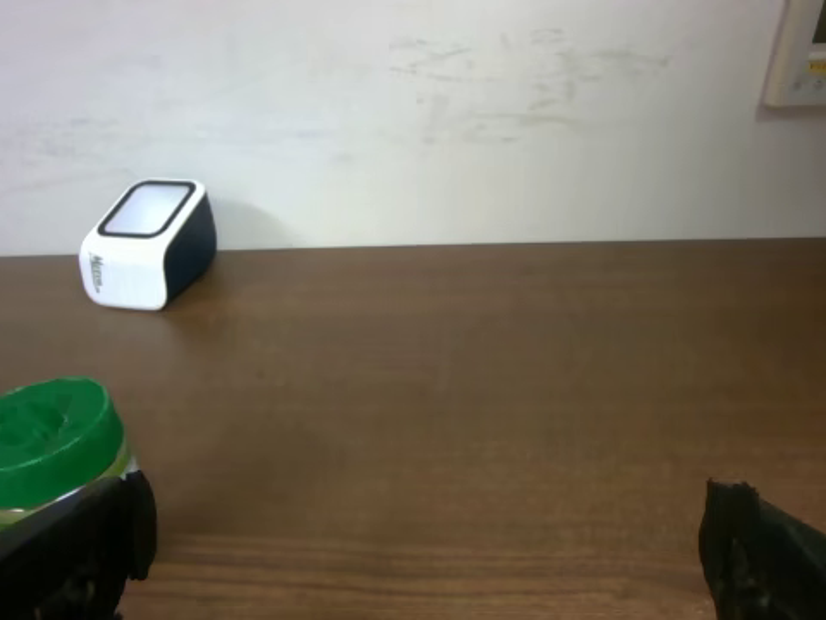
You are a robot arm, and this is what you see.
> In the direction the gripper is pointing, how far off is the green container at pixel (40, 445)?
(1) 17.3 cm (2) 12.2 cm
2
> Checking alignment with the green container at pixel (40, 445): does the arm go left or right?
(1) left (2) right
1
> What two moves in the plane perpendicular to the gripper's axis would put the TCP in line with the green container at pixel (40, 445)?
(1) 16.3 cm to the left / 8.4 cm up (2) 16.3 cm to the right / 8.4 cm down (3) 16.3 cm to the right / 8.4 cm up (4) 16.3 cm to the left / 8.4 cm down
4
